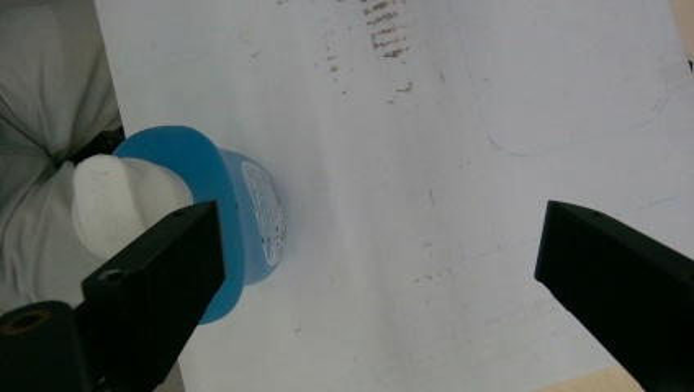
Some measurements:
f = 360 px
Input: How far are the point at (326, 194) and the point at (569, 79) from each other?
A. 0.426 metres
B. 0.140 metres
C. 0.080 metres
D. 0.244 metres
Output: D
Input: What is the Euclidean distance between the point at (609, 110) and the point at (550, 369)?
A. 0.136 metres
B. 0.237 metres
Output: B
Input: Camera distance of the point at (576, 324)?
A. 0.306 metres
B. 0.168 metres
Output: A
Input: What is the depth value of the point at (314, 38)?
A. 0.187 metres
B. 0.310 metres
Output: B
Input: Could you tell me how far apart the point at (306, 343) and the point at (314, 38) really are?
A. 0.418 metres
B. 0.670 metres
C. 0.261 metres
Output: C
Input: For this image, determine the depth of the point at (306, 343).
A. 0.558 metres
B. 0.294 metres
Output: B
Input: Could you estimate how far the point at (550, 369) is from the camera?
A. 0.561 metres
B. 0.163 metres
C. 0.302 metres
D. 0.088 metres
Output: C
